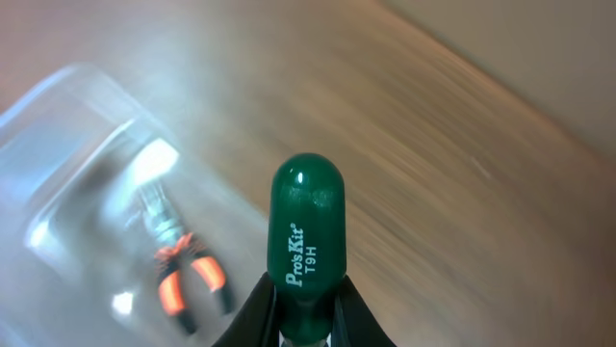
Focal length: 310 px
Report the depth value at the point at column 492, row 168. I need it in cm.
Approximately 37.4 cm.

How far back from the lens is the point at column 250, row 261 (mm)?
333 mm or so.

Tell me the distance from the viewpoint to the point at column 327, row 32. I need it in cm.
Close to 38.8 cm.

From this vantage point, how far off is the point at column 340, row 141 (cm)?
I'd estimate 36.4 cm.

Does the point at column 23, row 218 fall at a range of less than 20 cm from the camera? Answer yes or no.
no

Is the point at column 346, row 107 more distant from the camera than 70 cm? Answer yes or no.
no

